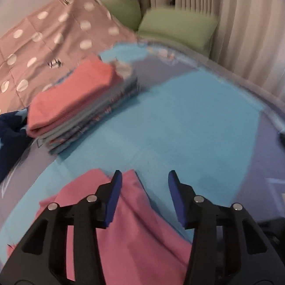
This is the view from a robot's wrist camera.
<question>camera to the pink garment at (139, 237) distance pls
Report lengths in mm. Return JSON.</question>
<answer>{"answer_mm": 124}</answer>
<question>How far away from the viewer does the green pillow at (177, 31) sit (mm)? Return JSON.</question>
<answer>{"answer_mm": 587}</answer>
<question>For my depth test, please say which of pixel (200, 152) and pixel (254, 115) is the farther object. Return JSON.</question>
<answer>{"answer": "pixel (254, 115)"}</answer>
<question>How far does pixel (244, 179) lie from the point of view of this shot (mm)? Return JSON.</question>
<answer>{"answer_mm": 159}</answer>
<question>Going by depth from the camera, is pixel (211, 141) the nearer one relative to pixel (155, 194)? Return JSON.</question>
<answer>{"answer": false}</answer>
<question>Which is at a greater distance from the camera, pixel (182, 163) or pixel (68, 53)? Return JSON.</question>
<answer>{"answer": "pixel (68, 53)"}</answer>
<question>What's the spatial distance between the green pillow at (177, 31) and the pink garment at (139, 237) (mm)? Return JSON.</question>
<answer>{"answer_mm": 930}</answer>
